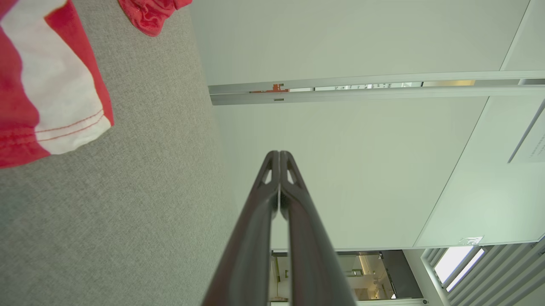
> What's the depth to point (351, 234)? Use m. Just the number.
1.126
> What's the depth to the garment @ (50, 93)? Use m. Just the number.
0.120
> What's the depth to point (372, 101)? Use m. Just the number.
0.723
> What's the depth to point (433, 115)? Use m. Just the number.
0.734
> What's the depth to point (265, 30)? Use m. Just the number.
0.625
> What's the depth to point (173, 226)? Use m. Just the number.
0.251
